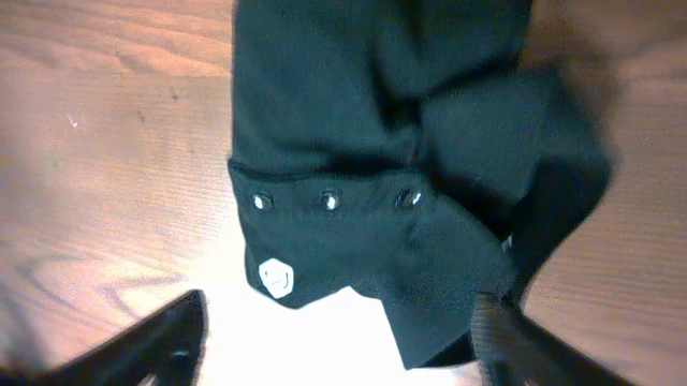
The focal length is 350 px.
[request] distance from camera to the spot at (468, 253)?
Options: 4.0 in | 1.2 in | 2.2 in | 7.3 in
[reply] 7.3 in
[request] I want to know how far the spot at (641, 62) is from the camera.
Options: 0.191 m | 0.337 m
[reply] 0.191 m
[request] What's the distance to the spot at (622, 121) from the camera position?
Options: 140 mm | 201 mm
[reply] 201 mm
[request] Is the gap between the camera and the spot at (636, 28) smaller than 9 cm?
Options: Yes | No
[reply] No
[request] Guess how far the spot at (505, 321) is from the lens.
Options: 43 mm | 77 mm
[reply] 77 mm
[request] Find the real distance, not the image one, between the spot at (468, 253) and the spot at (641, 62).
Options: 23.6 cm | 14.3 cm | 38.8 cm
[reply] 14.3 cm
